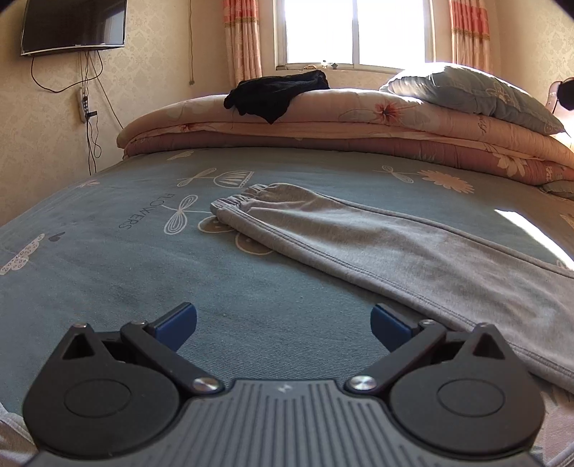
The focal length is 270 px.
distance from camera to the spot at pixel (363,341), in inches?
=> Its depth is about 7.9 in.
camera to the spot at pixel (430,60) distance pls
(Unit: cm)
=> The camera is 168.3 cm from the spot at pixel (430,60).
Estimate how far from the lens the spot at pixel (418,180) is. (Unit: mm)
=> Depth: 546 mm.
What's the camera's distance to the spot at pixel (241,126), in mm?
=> Close to 803 mm.
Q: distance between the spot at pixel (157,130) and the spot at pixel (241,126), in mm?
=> Straight line: 366 mm.
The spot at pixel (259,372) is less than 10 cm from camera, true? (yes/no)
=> No.
